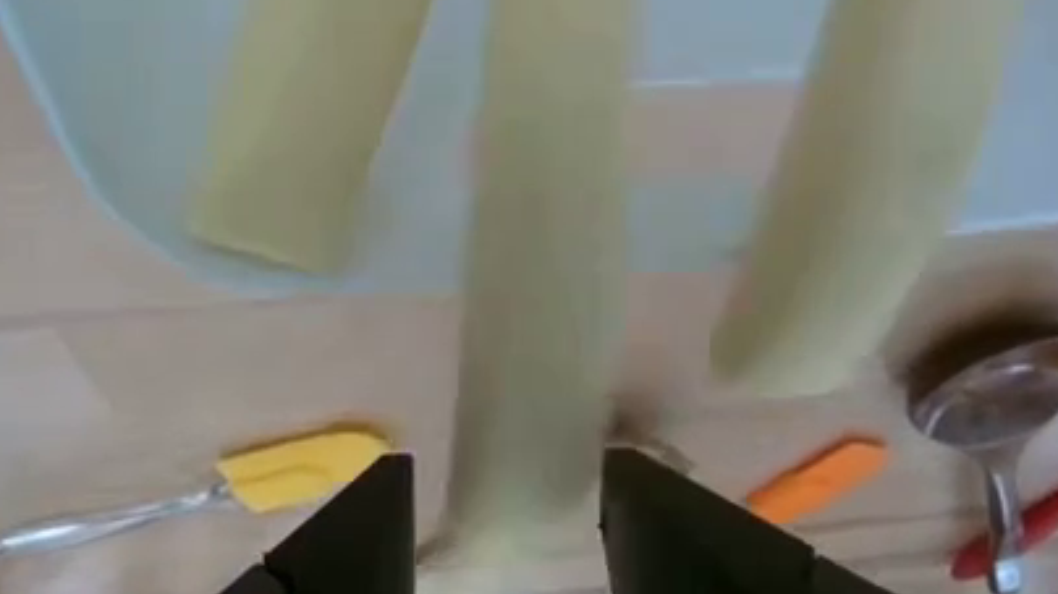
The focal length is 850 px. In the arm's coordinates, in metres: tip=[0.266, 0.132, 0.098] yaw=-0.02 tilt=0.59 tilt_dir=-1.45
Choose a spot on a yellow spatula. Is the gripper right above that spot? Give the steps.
Yellow spatula: at (286, 472)
Spot straight below the gripper: (429, 27)
Offset right in the picture ≈ -0.052 m
Offset up in the picture ≈ -0.181 m
Picture right, in the arm's axes = (cos(yaw), sin(yaw)) = (cos(-0.02), sin(-0.02)) = (1.000, -0.020)
Picture up, in the arm's axes = (-sin(yaw), cos(yaw)) = (0.020, 1.000)
Move = offset right · picture right + offset up · picture up = -0.052 · (1.000, -0.020) + (-0.181) · (0.020, 1.000) = (-0.056, -0.180) m
New position = tip + move = (0.266, 0.132) + (-0.056, -0.180) = (0.210, -0.048) m
Distance to move = √((-0.056)² + (-0.180)²) = 0.189 m
Lined up (within 0.02 m)? 0.189 ≥ 0.02, so no
